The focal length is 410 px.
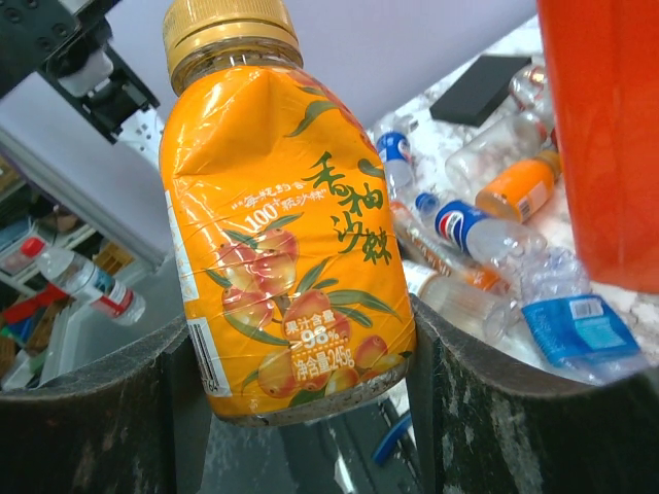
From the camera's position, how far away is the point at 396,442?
1.371ft

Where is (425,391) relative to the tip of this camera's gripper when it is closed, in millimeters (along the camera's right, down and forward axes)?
(32, 20, -36)

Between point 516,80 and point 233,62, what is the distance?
2.062 feet

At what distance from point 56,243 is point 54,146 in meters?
1.82

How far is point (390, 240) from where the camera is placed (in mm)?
108

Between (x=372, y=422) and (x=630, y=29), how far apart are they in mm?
404

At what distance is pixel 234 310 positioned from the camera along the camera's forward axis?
0.09 meters

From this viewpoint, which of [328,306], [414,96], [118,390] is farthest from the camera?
[414,96]

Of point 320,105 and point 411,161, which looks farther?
point 411,161

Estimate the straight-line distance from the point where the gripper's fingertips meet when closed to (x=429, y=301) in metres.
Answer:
0.29

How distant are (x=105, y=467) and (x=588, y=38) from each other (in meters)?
0.29

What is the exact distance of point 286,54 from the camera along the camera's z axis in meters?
0.12

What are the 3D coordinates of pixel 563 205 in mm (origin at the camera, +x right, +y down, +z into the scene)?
(290, -56, 502)

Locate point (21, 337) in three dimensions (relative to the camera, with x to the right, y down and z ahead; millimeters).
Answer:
(-1630, 455, 2083)

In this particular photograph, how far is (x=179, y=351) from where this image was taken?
98mm

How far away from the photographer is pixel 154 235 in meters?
0.83

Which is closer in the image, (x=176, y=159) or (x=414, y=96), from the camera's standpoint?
(x=176, y=159)

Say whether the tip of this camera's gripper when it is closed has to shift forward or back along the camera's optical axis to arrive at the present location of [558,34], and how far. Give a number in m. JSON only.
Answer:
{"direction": "forward", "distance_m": 0.088}

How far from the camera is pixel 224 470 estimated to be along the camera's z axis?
489 mm

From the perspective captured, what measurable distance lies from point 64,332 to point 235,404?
976 millimetres

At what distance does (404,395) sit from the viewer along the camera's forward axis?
449 millimetres

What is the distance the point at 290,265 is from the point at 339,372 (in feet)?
0.09

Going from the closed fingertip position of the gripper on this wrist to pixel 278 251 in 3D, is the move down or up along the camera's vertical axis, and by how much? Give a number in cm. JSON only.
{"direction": "up", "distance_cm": 1.9}

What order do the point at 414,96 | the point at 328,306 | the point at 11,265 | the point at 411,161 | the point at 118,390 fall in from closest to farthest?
the point at 118,390
the point at 328,306
the point at 411,161
the point at 414,96
the point at 11,265

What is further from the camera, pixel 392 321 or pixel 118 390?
pixel 392 321

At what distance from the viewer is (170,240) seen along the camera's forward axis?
2.775ft

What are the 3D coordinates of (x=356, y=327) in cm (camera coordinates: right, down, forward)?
(0.6, 1.8, 9.5)
